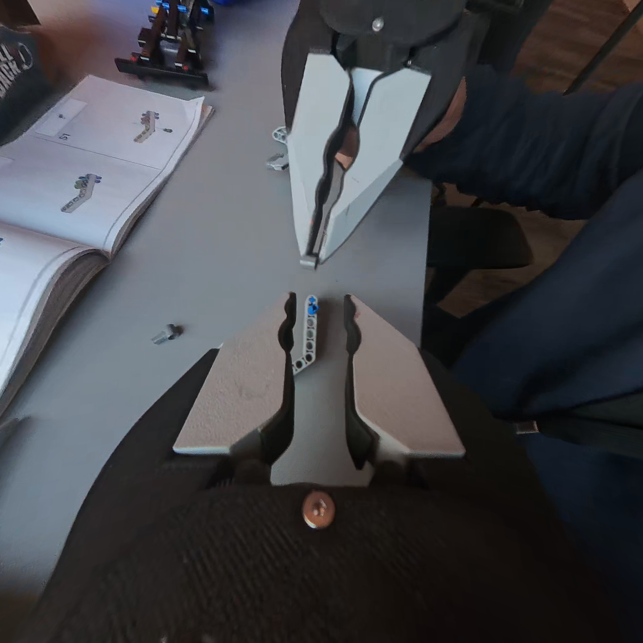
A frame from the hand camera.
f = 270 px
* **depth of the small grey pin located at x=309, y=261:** 0.146 m
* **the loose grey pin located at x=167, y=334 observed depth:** 0.175 m
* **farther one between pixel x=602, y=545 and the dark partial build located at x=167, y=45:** the dark partial build located at x=167, y=45
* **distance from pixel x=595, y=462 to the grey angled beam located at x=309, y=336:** 0.194 m
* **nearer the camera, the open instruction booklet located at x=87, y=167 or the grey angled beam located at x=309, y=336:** the grey angled beam
